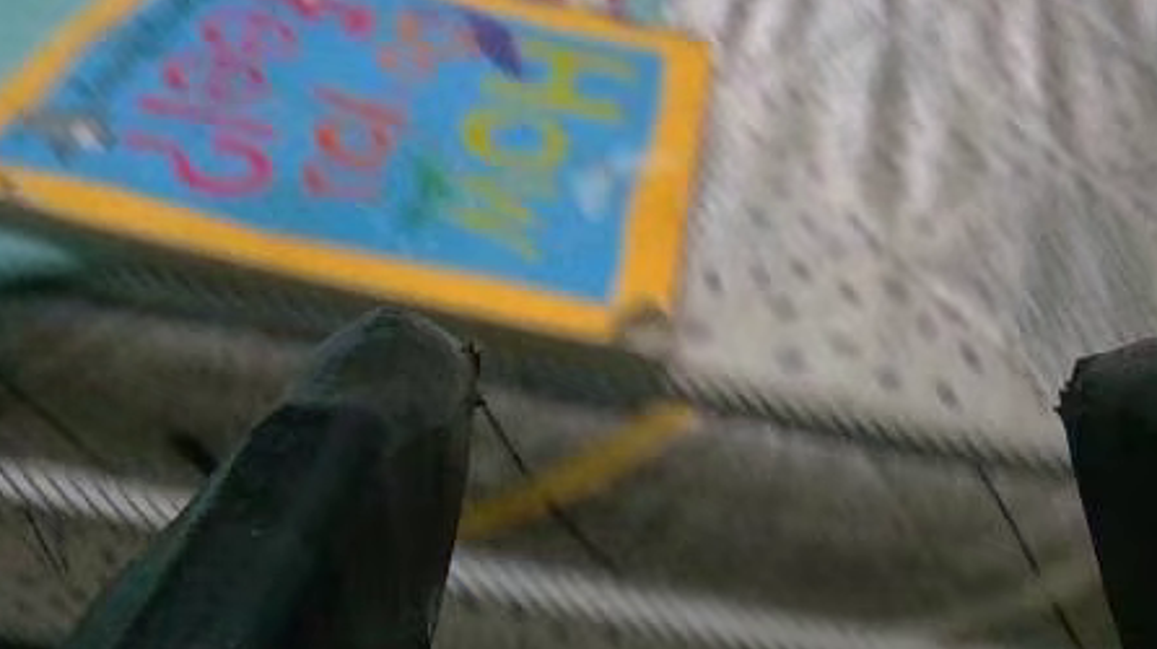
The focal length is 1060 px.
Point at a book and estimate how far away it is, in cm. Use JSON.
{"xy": [315, 112], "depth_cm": 31.3}
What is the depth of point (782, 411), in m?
0.291
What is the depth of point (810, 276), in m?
0.331
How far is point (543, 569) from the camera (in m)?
0.307
